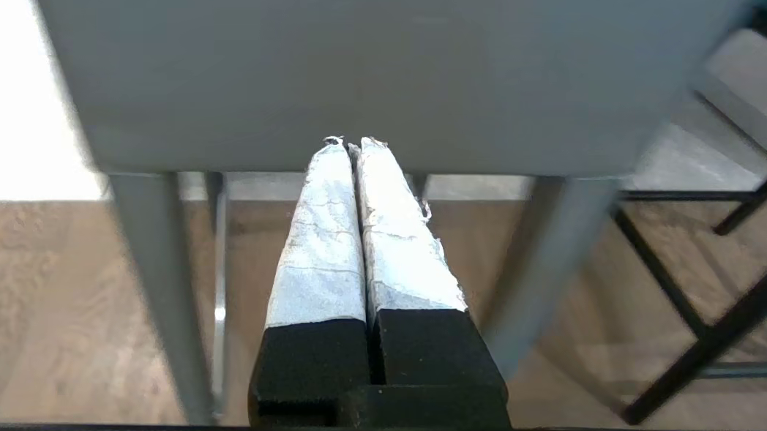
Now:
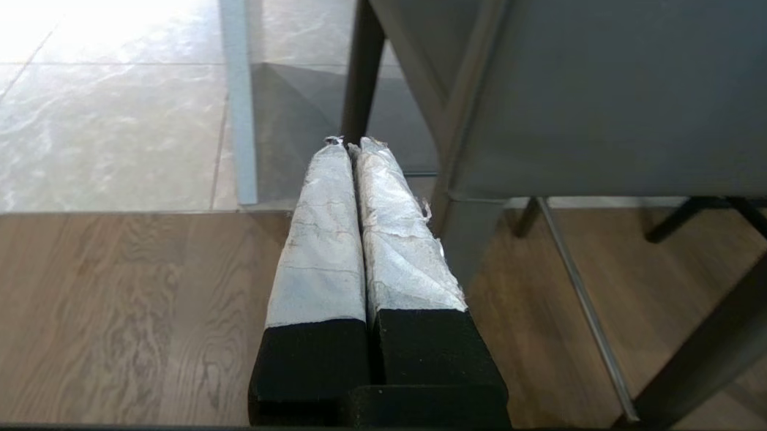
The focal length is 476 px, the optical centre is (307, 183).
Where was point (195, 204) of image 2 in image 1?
[85, 194]
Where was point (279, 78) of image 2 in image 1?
hidden
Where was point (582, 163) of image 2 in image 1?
[191, 131]
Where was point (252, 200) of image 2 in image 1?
hidden
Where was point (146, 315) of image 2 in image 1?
[11, 301]
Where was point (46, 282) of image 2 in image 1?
out of view
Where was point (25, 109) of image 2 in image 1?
out of view
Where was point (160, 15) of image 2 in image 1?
hidden
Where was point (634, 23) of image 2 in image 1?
out of view
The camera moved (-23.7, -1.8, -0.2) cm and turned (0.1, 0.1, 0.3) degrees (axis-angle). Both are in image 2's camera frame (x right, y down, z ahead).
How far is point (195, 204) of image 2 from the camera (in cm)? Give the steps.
Match in image 1: (85, 194)
Lens distortion: small
Corrected for the turn = (85, 194) rotated by (-0.1, -0.1, -0.3) degrees = (84, 196)
Shift in x = 84 − 195 = -111 px
Pixels from centre = 84 − 307 = -223 px
Depth = (focal length × move right − pixels from centre × move ahead) ÷ shift = (476 × (-23.7) − (-223) × (-0.2)) ÷ (-111) = (-11281.2 − 44.6) ÷ (-111) = -11325.8 ÷ (-111) = 102.0 cm
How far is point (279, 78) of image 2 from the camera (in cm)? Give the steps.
Match in image 1: hidden, so can't triangulate
Estimated depth ≈ 137.8 cm
